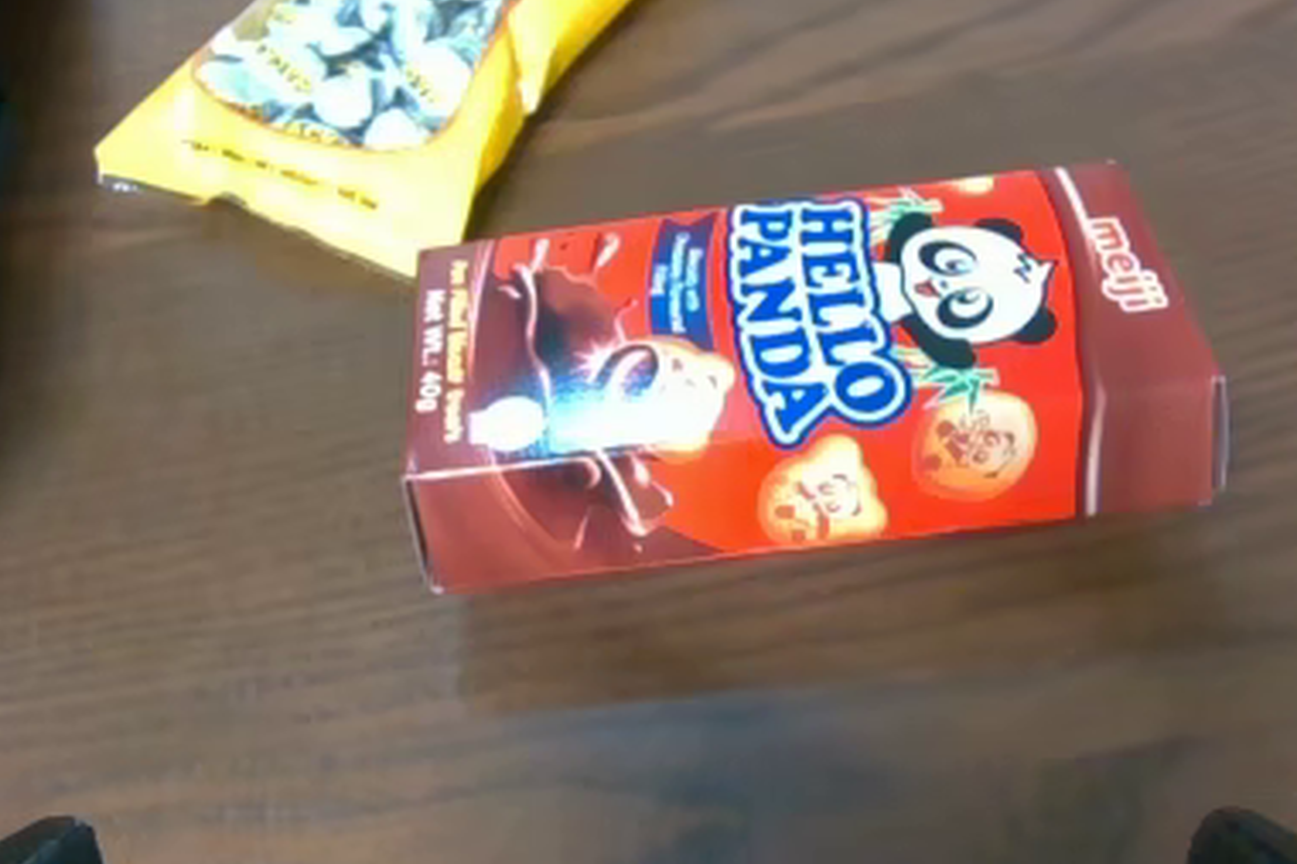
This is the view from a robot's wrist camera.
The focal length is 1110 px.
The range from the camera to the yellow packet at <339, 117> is 27.9 centimetres.
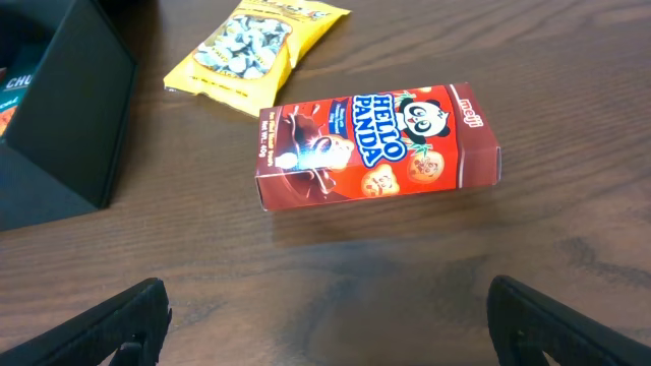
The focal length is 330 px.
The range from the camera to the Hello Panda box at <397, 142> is 19.1 centimetres.
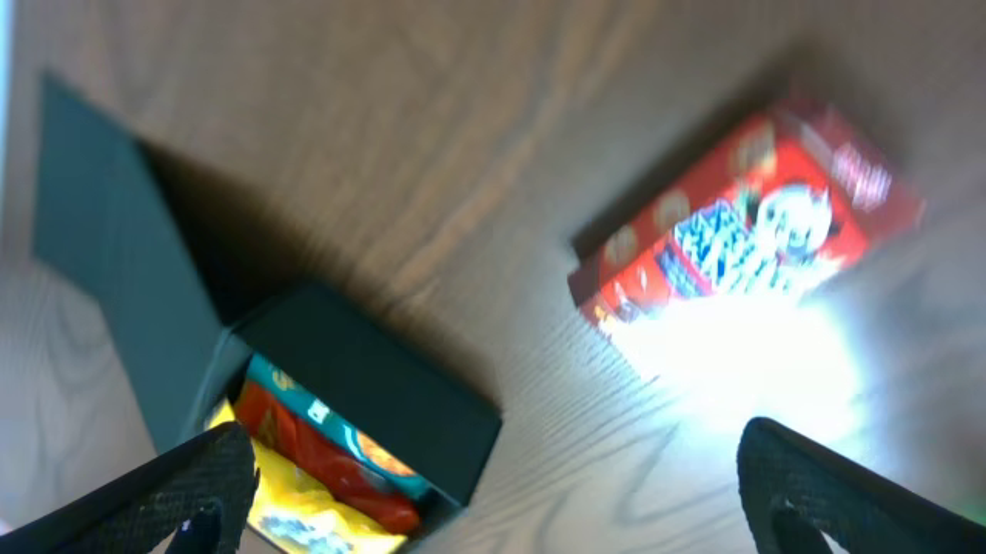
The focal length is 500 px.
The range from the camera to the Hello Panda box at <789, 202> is 20.8 centimetres.
